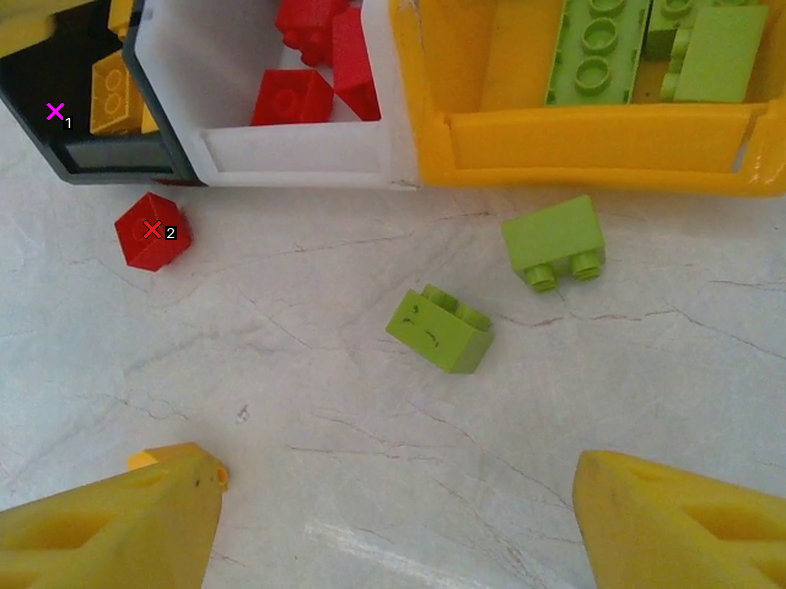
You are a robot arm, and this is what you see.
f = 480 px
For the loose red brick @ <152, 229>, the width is 4 cm.
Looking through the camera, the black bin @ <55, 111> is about 28 cm away.
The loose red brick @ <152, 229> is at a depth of 27 cm.
